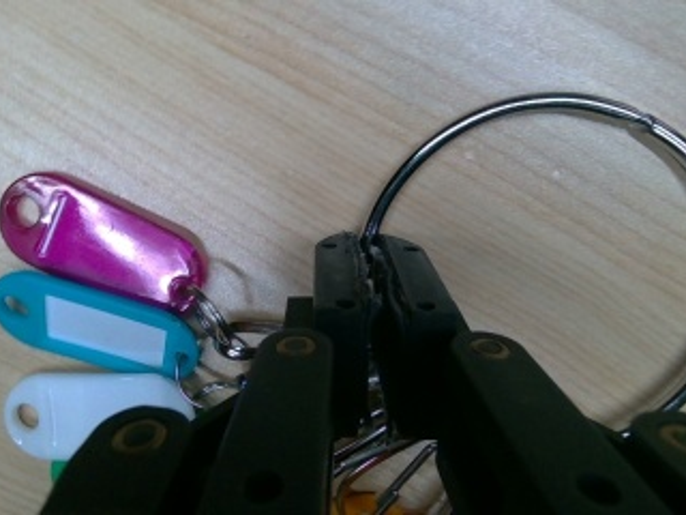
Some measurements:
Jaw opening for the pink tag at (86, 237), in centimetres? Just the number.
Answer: 2.0
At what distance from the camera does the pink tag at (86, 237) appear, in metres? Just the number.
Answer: 0.101
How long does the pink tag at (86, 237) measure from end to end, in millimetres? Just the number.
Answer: 46
